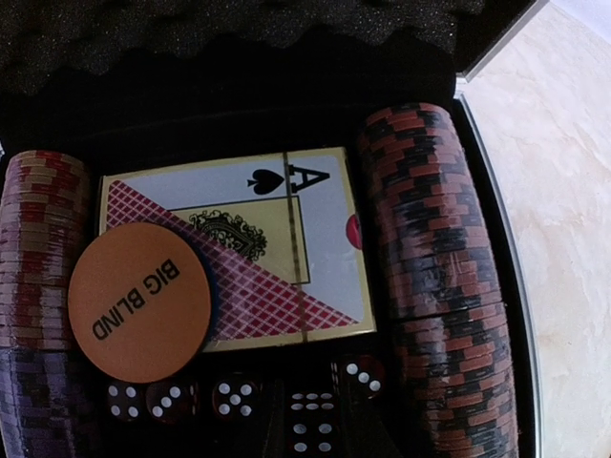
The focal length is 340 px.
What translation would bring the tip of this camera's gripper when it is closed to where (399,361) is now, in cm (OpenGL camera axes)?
(2.7, 1.0, -0.2)

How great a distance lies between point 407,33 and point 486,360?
0.376 feet

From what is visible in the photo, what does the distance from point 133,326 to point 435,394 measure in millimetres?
90

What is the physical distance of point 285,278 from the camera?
10.3 centimetres

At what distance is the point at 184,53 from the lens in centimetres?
10.2

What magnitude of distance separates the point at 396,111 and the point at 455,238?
4.6 cm

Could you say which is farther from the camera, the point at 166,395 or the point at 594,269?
the point at 594,269

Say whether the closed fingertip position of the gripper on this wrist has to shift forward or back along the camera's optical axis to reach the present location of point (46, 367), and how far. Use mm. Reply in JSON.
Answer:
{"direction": "back", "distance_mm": 19}

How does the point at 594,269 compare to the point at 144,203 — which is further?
the point at 594,269

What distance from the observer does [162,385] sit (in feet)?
0.307

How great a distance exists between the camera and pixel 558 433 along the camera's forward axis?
114 millimetres

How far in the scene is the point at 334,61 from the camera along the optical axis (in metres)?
0.109

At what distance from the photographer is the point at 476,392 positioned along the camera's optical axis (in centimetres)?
7.9

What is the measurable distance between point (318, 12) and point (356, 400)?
11.8cm

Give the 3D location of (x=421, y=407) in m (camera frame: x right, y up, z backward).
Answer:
(0.034, -0.052, -0.086)

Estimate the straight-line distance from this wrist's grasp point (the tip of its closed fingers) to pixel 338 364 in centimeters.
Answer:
1.4

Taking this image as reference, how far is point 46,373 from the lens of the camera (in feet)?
0.244

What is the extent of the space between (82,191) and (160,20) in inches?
2.56

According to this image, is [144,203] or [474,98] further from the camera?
[474,98]

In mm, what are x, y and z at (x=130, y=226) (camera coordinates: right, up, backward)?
(-55, 1, -95)

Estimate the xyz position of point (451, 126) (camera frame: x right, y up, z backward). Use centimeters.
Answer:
(5.0, 3.6, -10.7)

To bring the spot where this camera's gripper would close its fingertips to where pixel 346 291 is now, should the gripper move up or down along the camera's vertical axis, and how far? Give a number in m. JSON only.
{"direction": "up", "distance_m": 0.032}

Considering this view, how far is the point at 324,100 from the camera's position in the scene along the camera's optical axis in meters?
0.108

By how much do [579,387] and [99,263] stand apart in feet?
0.726

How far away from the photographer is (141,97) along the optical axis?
0.333 feet
